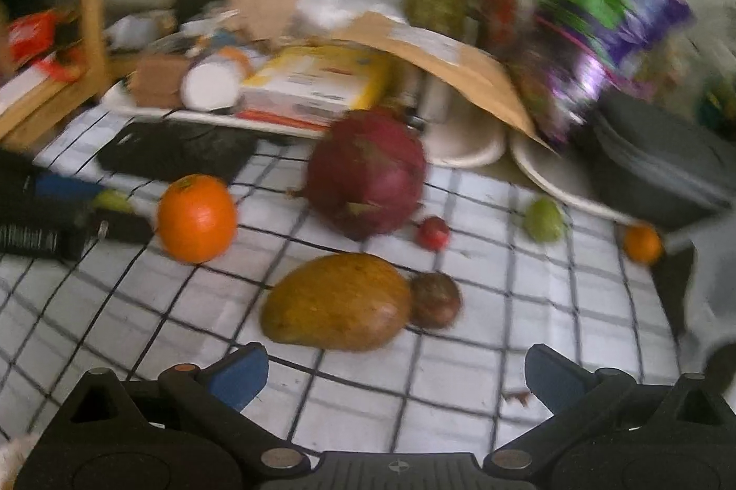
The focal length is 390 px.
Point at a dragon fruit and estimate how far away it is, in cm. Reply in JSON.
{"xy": [366, 171], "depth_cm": 20.0}
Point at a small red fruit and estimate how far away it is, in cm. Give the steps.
Position in the image: (433, 233)
Endpoints: (429, 250), (438, 216)
Span in the image = sqrt((438 - 429)^2 + (250 - 216)^2) = 35 px
Real span ≈ 2.2 cm
Distance from the camera = focal length * real span / span in the image = 390 * 2.2 / 35 = 24.5 cm
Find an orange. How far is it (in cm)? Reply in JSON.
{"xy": [197, 212], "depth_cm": 19.2}
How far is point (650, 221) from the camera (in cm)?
25.4
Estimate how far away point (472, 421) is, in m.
0.175
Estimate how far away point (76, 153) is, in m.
0.274
